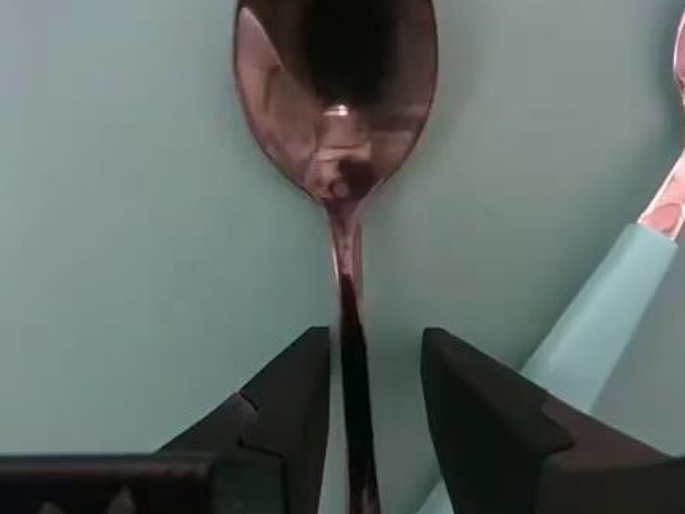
Question: I want to know how far the dark metal spoon seen at column 339, row 81 is from pixel column 65, row 334. [inches] Number only.
Answer: 2.9

Question: Please tell me the depth of the dark metal spoon seen at column 339, row 81 as seen from the camera. [inches] Number only.
Answer: 3.8

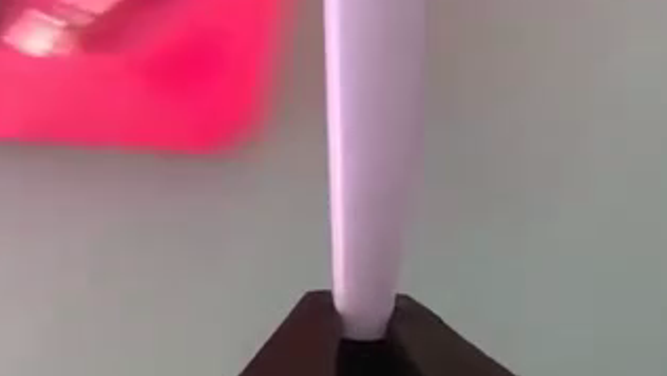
Question: I want to know how far the light turquoise handle seen at column 366, row 49 is from pixel column 518, row 55. [inches] Number only.
Answer: 5.2

Question: Please tell me the depth of the light turquoise handle seen at column 366, row 49 as seen from the camera. [inches] Number only.
Answer: 2.7

